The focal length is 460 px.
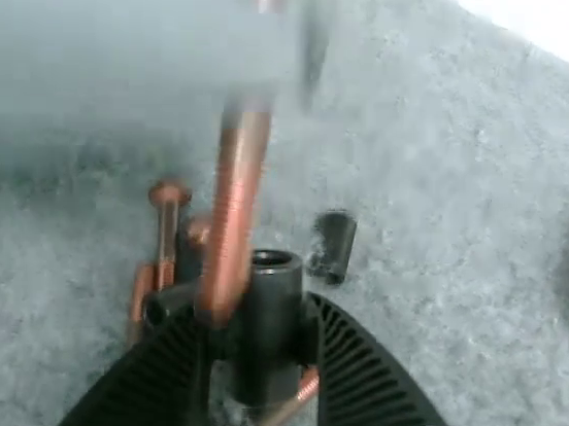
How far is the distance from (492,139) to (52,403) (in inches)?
11.20

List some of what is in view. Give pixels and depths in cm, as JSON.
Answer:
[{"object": "black sleeve", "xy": [274, 318], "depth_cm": 11.3}]

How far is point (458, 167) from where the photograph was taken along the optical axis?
0.282m

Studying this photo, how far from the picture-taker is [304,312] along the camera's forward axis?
0.392ft

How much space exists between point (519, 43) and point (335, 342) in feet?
1.270

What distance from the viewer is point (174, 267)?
0.203 m

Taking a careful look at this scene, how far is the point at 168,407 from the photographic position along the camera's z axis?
0.085 m

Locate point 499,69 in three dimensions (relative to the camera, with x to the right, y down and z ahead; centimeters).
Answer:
(16.8, -11.3, 36.3)

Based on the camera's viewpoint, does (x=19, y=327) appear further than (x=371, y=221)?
No

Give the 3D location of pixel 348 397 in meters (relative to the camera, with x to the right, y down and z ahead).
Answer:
(0.012, 0.035, 0.088)

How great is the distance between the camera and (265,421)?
16.8 cm

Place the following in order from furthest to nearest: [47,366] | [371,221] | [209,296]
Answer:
[371,221], [47,366], [209,296]

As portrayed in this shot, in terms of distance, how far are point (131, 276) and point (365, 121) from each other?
17.2 cm

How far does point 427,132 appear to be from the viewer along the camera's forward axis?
0.299m

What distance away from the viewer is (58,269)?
20.0 centimetres

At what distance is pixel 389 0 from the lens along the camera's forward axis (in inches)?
16.00

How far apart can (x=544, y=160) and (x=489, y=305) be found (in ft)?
0.434

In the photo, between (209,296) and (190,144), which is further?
(190,144)
